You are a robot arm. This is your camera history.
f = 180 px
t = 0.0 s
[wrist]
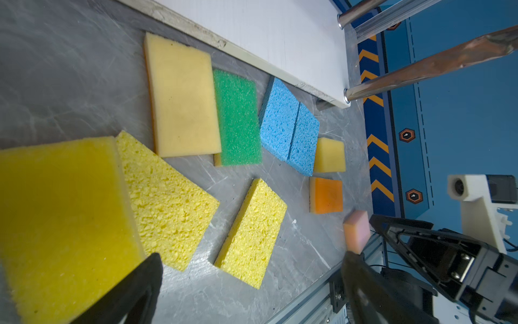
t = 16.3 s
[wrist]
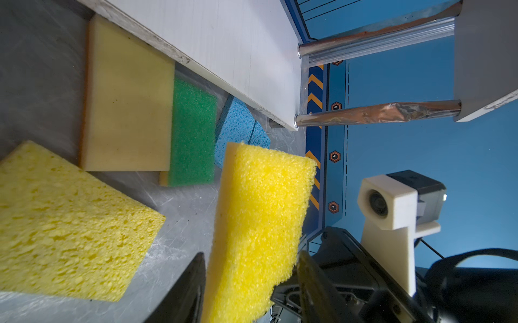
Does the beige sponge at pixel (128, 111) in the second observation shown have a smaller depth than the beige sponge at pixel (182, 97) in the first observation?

yes

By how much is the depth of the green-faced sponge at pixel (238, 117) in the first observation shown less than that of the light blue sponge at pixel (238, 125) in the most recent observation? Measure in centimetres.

7.1 cm

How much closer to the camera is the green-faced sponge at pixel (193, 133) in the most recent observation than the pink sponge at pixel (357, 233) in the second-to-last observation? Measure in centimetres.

23.8 cm

